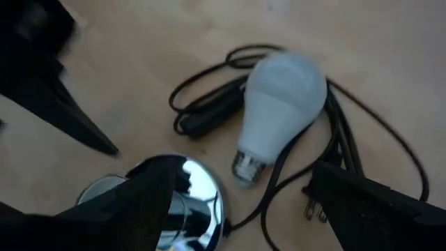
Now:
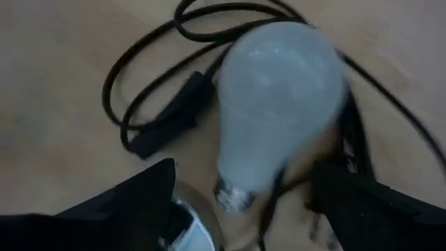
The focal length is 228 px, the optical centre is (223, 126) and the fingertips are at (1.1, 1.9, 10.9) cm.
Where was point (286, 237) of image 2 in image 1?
[283, 219]
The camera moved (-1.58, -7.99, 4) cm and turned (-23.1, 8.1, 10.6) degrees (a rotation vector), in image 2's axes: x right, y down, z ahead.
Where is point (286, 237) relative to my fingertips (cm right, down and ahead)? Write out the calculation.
In image 1: (283, 219)
Lens distortion: small
With the camera's turn undone = (283, 219) rotated by (23.1, -8.1, -10.6) degrees = (253, 113)
Disparity in y = 113 - 237 = -124 px
Pixels from centre = 113 - 126 = -13 px
Depth = (focal length * move down - pixels from centre * move ahead) / disparity = (228 * (-7.99) - (-13) * 4) / (-124) = (-1821.72 - (-52)) / (-124) = -1769.72 / (-124) = 14.3 cm
Right of the camera = (x - centre x) * depth / focal length = (286 - 223) * 14.3 / 228 = 4.0 cm
Down from the camera = (y - centre y) * depth / focal length = (237 - 126) * 14.3 / 228 = 7.0 cm
From the fingertips = (right, down, depth) - fingertips = (4.0, 7.0, 14.3) - (1.1, 1.9, 10.9) = (2.9, 5.1, 3.4) cm
Would closing now pinch that exact spot? no
